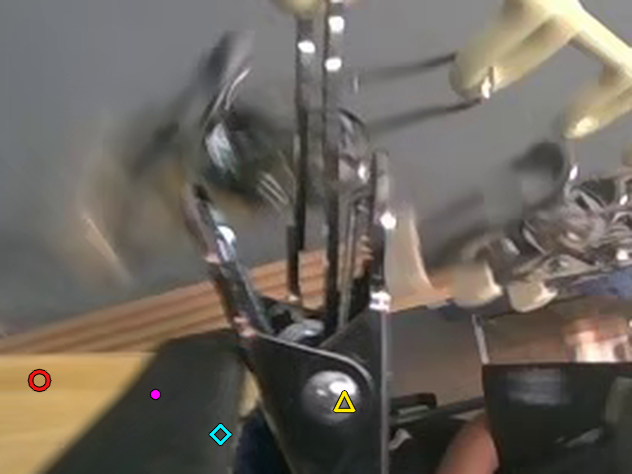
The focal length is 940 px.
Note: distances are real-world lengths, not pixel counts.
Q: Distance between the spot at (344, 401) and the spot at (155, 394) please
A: 1.0 inches
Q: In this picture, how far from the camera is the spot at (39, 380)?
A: 14.7 inches
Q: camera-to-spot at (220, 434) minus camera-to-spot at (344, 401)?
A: -0.9 inches
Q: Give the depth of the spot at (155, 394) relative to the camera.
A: 3.4 inches
